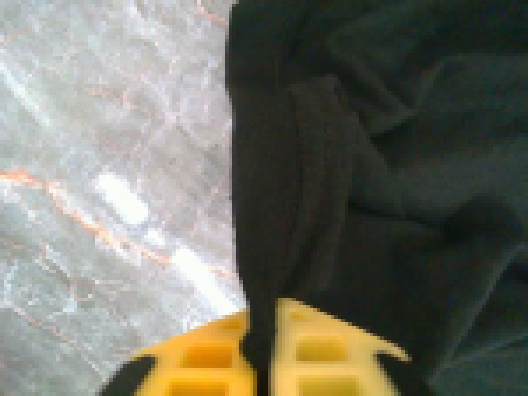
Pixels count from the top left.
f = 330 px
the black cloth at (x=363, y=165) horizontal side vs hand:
right
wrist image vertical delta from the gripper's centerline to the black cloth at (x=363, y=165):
up by 1.9 cm
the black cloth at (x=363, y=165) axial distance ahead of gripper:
7.7 cm
